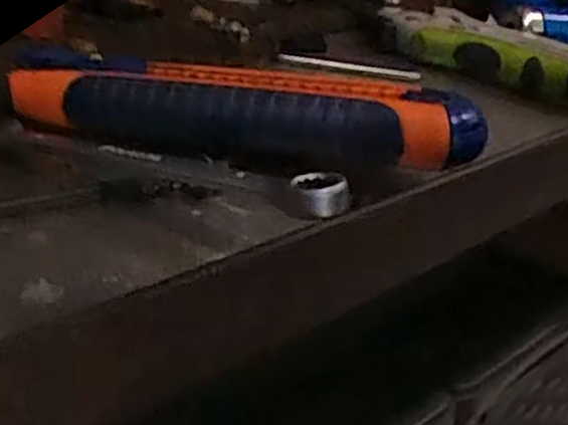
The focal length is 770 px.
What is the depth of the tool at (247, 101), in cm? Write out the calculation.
Opposite edges: (10, 88), (487, 137)
True size across the view ≈ 14.0 cm
Apparent size = √((487 - 10)² + (137 - 88)²) = 480 px
Depth = focal length · true size / apparent size = 770 · 14.0 / 480 = 22.5 cm
